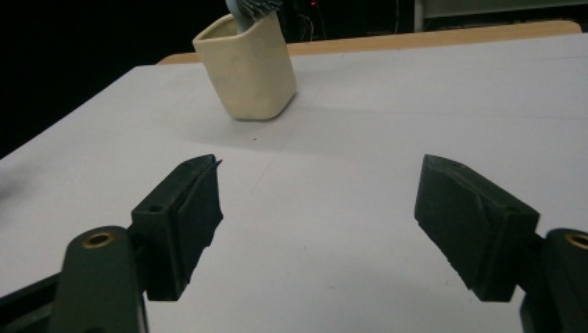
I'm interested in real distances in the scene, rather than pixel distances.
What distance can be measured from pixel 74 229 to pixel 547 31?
24.34 inches

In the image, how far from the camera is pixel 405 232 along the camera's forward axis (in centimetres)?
21.6

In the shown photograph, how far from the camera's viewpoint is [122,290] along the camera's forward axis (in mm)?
52

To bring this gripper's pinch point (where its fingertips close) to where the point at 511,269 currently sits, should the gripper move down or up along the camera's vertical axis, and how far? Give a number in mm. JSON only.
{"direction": "down", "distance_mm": 18}

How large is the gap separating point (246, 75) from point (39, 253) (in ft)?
0.919

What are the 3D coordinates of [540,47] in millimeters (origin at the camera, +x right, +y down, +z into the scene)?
(274, -132, 333)

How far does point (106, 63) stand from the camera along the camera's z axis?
1164mm

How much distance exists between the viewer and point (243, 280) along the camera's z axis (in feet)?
0.728

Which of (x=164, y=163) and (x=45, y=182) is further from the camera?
(x=45, y=182)

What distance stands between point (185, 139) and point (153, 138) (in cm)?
6.1

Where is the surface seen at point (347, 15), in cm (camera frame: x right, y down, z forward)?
(30.6, -85.4, 170.7)

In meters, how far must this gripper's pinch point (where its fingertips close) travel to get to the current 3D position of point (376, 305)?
0.116

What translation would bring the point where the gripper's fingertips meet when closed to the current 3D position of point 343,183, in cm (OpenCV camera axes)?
(3.5, 0.9, 15.3)

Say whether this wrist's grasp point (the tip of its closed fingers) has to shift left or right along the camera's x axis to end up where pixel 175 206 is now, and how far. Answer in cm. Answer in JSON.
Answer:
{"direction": "left", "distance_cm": 3.7}

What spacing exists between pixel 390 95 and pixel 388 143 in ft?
0.280

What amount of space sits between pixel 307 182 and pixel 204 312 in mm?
134

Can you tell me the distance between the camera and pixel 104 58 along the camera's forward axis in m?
1.155

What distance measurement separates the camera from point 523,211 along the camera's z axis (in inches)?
2.60

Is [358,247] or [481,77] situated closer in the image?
[358,247]

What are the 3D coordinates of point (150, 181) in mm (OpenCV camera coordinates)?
(-165, 17, 346)

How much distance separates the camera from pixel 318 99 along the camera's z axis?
379mm

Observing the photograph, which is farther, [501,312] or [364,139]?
[364,139]

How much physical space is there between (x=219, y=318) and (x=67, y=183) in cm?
32.2

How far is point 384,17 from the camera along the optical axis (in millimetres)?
1614

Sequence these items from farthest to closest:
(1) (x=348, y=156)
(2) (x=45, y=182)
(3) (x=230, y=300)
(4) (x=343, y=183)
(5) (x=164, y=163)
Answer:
(2) (x=45, y=182)
(5) (x=164, y=163)
(1) (x=348, y=156)
(4) (x=343, y=183)
(3) (x=230, y=300)

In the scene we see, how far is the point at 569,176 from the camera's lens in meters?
0.213

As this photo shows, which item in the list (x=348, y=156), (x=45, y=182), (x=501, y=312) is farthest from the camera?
(x=45, y=182)
